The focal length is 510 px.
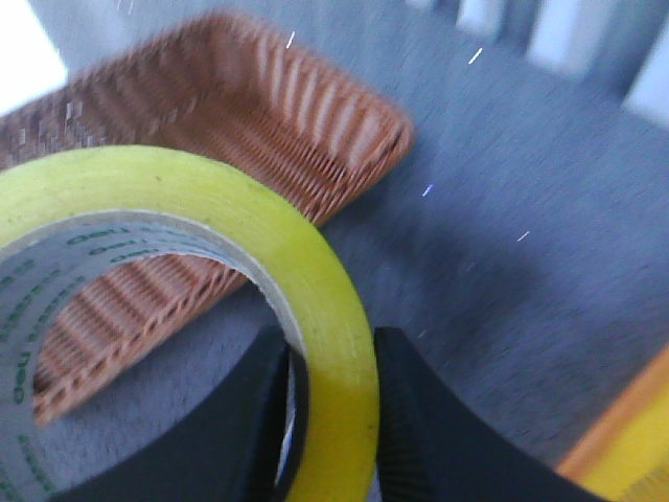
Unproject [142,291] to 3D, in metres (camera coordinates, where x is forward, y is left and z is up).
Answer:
(0.354, 0.129, -0.036)

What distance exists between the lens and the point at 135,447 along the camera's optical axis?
1.031ft

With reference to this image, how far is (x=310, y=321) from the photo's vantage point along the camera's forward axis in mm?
94

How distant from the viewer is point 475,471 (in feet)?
0.20

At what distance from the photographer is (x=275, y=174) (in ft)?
1.36

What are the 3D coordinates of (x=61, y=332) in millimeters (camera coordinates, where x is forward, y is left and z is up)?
(341, 177, -61)

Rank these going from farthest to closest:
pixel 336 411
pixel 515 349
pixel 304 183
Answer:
pixel 304 183 > pixel 515 349 > pixel 336 411

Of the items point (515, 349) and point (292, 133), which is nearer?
point (515, 349)

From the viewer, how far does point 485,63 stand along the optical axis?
0.49 metres

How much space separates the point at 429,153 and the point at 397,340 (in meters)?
0.35

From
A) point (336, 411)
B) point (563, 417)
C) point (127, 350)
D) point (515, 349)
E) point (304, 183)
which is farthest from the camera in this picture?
point (304, 183)

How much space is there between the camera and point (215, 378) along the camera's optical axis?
334 millimetres

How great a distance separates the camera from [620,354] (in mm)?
321

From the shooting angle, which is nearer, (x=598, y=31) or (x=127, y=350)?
(x=127, y=350)

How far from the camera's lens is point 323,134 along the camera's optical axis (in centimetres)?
42.7

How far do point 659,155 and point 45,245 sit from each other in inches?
17.81

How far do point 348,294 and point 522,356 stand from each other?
0.27m

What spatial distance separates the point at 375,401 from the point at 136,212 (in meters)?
0.05

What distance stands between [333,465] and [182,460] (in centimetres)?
3.4

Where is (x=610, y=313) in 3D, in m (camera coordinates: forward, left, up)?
(0.339, -0.183, -0.049)

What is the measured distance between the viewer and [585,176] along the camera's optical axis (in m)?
0.41

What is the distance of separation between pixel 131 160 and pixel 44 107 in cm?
38.1

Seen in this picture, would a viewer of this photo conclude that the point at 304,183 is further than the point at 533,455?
Yes
